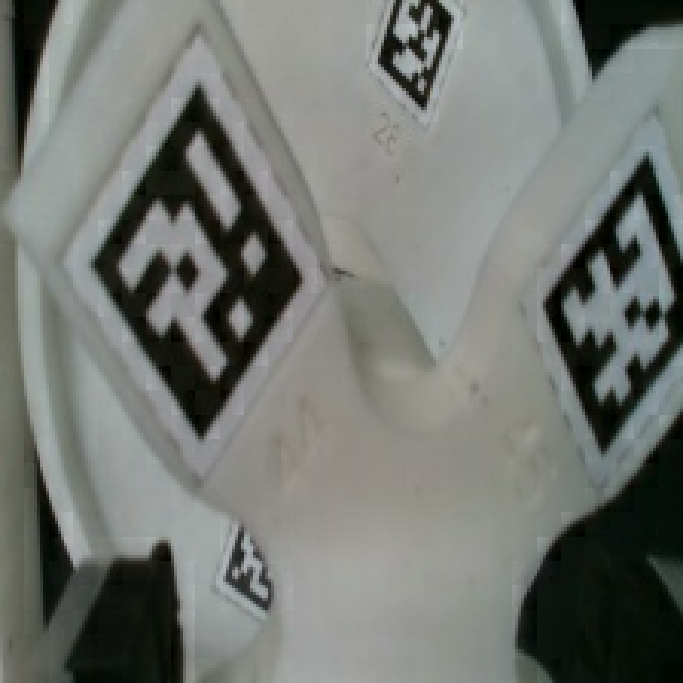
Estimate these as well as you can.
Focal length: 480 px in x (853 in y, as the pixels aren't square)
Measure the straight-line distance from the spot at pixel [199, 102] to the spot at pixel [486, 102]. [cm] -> 13.3
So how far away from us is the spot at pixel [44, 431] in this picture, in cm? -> 16.3
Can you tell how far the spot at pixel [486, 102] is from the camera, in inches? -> 6.9
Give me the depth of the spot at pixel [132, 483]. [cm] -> 17.8
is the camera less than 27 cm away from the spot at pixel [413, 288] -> yes
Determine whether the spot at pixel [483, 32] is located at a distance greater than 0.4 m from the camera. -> no
